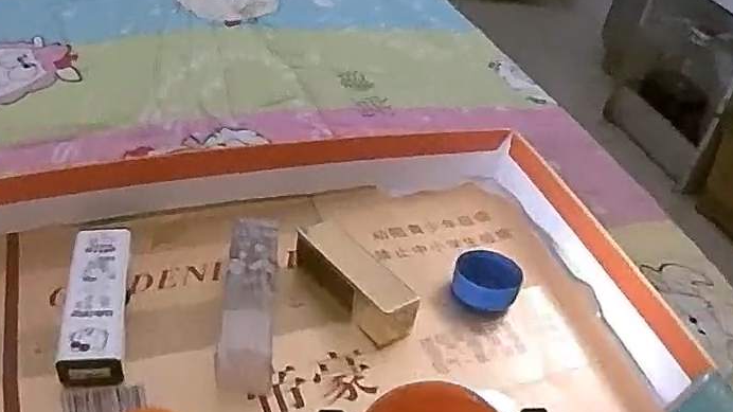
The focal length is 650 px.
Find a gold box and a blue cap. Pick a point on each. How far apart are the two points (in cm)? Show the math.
Gold box: pixel (360, 285), depth ~ 25.3 cm
Blue cap: pixel (487, 281), depth ~ 29.0 cm
Gap across the image ~ 5.3 cm
Depth gap = 29.0 - 25.3 = 3.7 cm
Straight-line distance = sqrt(gap across the image**2 + depth gap**2) = sqrt(5.3**2 + 3.7**2) = 6.5 cm
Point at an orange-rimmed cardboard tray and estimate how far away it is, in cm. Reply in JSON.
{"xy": [231, 167], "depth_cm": 28.7}
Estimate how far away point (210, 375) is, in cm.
22.4
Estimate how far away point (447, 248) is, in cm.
31.1
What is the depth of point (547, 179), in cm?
33.0
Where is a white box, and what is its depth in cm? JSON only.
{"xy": [91, 303], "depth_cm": 22.1}
